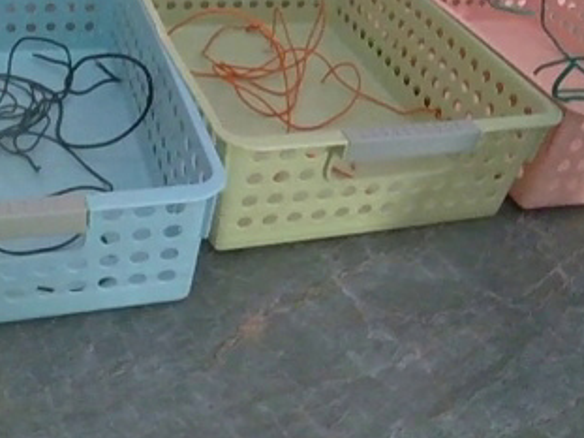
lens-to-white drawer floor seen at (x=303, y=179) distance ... Not found.
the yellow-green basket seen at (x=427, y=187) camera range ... 43.3 cm.
